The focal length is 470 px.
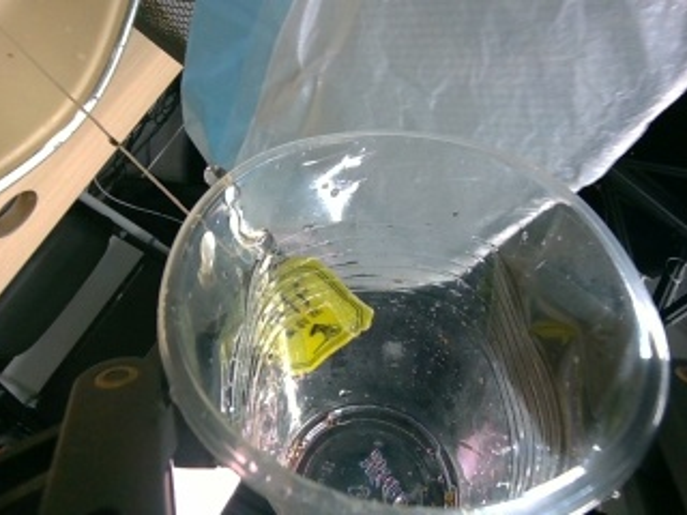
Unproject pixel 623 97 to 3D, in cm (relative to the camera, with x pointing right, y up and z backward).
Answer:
(8.5, 4.9, -14.3)

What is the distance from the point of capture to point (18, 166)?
120 mm

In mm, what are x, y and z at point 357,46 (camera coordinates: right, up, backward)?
(4, 67, -146)

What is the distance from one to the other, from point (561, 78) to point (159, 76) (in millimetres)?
393

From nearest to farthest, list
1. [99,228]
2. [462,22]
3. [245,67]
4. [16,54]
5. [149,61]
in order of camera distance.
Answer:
[16,54] → [462,22] → [245,67] → [149,61] → [99,228]

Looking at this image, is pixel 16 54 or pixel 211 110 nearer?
pixel 16 54

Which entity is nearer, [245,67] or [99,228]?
[245,67]

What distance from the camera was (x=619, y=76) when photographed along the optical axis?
14.0 centimetres

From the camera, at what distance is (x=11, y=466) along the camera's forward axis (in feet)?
0.208

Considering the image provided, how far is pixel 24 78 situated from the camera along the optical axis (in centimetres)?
12.2

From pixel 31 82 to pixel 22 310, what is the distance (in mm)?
1093

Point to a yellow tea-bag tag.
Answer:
[314, 327]

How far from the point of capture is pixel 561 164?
0.513 ft

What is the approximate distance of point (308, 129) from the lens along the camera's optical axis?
0.172 metres

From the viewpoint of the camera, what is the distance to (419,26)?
0.142 metres

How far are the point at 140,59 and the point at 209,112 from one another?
10.19 inches

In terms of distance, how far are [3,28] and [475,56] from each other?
12.9cm

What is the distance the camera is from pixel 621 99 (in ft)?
0.470
